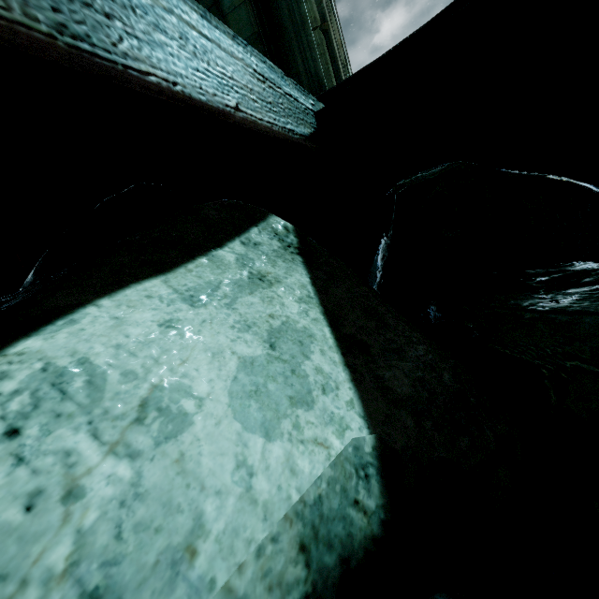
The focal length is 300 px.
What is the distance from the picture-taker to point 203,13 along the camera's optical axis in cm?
165

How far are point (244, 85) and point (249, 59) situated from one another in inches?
11.9

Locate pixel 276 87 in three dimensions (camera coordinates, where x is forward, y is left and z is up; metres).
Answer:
(2.38, 0.18, 1.68)

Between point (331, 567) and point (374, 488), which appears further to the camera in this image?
point (374, 488)

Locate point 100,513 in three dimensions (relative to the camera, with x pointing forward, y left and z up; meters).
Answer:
(0.60, 0.40, -0.43)

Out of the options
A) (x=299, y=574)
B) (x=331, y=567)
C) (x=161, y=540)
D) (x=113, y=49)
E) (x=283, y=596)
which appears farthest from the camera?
(x=113, y=49)

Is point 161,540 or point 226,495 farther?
point 226,495

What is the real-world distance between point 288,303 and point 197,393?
725 millimetres

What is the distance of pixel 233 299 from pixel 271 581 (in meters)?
0.99

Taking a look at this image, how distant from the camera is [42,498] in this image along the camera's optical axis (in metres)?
0.59

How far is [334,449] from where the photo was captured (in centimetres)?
95

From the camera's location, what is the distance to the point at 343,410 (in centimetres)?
109

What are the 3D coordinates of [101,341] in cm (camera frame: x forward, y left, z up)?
(94, 62, -13)

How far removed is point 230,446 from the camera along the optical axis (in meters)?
0.81

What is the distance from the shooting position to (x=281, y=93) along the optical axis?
244cm

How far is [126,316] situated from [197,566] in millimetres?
780

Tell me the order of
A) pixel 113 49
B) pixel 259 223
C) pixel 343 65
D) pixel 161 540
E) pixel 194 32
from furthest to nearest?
pixel 343 65 > pixel 259 223 > pixel 194 32 > pixel 113 49 > pixel 161 540

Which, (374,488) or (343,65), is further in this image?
(343,65)

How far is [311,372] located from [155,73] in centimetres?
139

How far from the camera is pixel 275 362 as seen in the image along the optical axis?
1146mm

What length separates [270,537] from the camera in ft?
2.27

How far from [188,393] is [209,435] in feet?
0.48

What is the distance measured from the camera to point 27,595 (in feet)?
1.64
